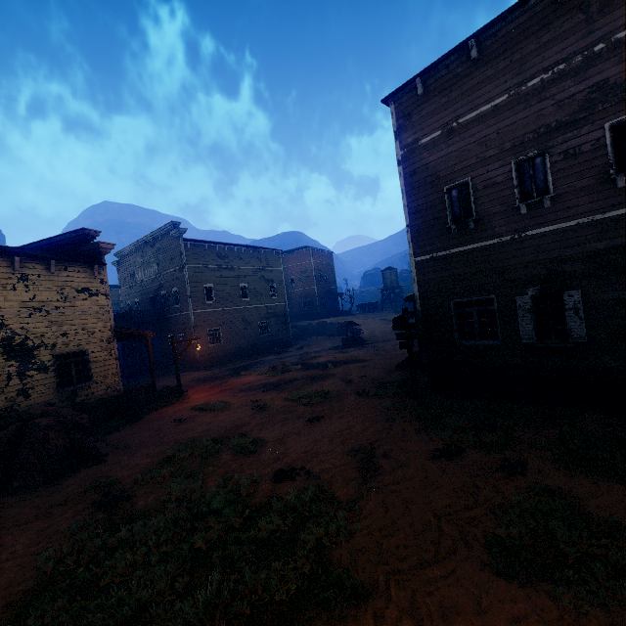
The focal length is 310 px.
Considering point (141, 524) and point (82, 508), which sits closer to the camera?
point (141, 524)

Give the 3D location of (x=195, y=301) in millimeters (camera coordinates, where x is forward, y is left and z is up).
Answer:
(27094, 10202, 974)

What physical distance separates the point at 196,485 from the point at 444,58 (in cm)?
1414

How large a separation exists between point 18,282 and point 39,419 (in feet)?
18.2

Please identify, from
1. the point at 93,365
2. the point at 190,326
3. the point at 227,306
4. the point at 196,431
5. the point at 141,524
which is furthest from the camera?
the point at 227,306

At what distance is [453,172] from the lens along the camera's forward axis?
10.4 m

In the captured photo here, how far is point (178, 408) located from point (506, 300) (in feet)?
46.1

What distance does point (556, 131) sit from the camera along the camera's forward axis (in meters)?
8.30

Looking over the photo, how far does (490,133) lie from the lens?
9.42 metres

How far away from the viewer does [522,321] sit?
9.27m

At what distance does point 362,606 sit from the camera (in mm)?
3781

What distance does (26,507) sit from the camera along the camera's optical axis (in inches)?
292

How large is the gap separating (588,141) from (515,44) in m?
3.55

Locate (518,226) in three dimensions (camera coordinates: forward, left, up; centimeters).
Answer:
(913, -601, 253)

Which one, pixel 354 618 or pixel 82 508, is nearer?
pixel 354 618

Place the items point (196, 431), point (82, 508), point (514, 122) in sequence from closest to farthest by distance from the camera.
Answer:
point (82, 508)
point (514, 122)
point (196, 431)

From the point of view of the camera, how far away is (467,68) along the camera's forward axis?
383 inches

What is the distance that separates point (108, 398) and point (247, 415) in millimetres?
6895

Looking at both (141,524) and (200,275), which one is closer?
(141,524)

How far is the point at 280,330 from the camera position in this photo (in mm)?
34812

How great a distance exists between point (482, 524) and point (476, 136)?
407 inches

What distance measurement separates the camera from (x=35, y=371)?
1166 centimetres

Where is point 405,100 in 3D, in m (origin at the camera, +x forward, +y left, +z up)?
(11.31, -3.34, 7.69)
